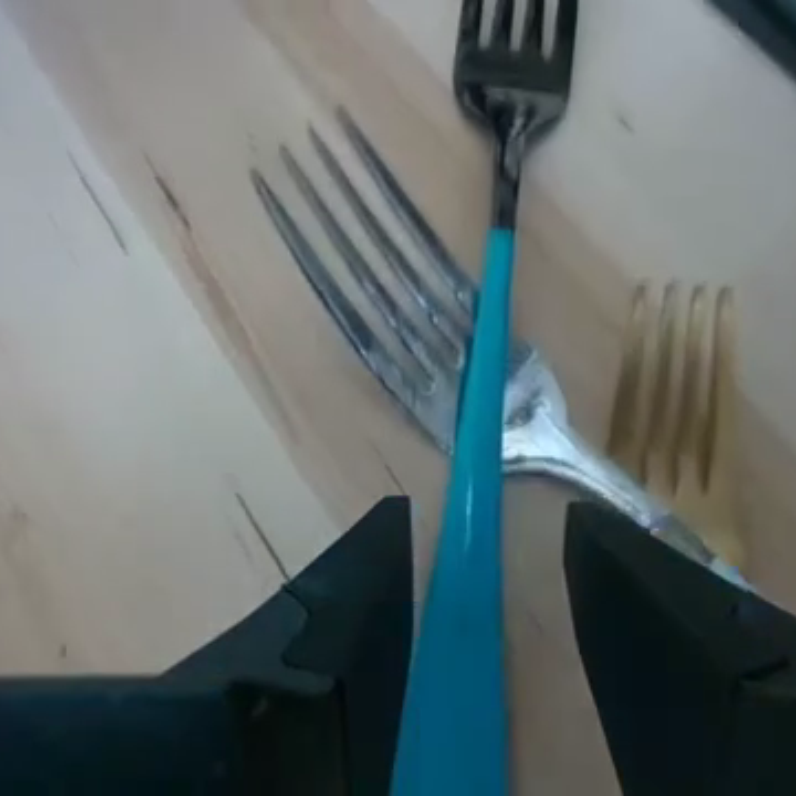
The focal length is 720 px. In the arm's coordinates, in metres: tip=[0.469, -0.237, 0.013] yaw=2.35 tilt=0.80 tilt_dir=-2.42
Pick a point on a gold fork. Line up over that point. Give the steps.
Gold fork: pixel (677, 381)
Going straight down, the gripper lands at: (487, 540)
Offset right in the picture ≈ 0.037 m
Offset up in the picture ≈ 0.030 m
Picture right, in the arm's axes = (cos(yaw), sin(yaw)) = (cos(2.35), sin(2.35)) = (-0.703, 0.711)
Picture up, in the arm's axes = (-sin(yaw), cos(yaw)) = (-0.711, -0.703)
Move = offset right * picture right + offset up * picture up = 0.037 * (-0.703, 0.711) + 0.030 * (-0.711, -0.703) = (-0.047, 0.005) m
Goal = tip + move = (0.469, -0.237) + (-0.047, 0.005) = (0.422, -0.232) m
Length of the move = sqrt((-0.047)^2 + 0.005^2) = 0.047 m
Already lined up (within 0.02 m)? 0.047 >= 0.02, so no
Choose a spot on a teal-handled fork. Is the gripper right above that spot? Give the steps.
Teal-handled fork: pixel (485, 332)
Going straight down, the gripper lands at: (487, 540)
Offset right in the picture ≈ 0.000 m
Offset up in the picture ≈ 0.036 m
Picture right, in the arm's axes = (cos(yaw), sin(yaw)) = (cos(2.35), sin(2.35)) = (-0.703, 0.711)
Picture up, in the arm's axes = (-sin(yaw), cos(yaw)) = (-0.711, -0.703)
Move = offset right * picture right + offset up * picture up = 0.000 * (-0.703, 0.711) + 0.036 * (-0.711, -0.703) = (-0.026, -0.025) m
Goal = tip + move = (0.469, -0.237) + (-0.026, -0.025) = (0.443, -0.262) m
Length of the move = sqrt((-0.026)^2 + (-0.025)^2) = 0.036 m
Lined up (within 0.02 m)? 0.036 >= 0.02, so no
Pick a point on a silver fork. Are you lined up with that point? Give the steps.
Silver fork: pixel (374, 288)
Going straight down, the gripper lands at: (487, 540)
Offset right in the picture ≈ -0.019 m
Offset up in the picture ≈ 0.047 m
Picture right, in the arm's axes = (cos(yaw), sin(yaw)) = (cos(2.35), sin(2.35)) = (-0.703, 0.711)
Picture up, in the arm's axes = (-sin(yaw), cos(yaw)) = (-0.711, -0.703)
Move = offset right * picture right + offset up * picture up = -0.019 * (-0.703, 0.711) + 0.047 * (-0.711, -0.703) = (-0.020, -0.047) m
Goal = tip + move = (0.469, -0.237) + (-0.020, -0.047) = (0.449, -0.284) m
Length of the move = sqrt((-0.020)^2 + (-0.047)^2) = 0.051 m
Lined up (within 0.02 m)? 0.051 >= 0.02, so no
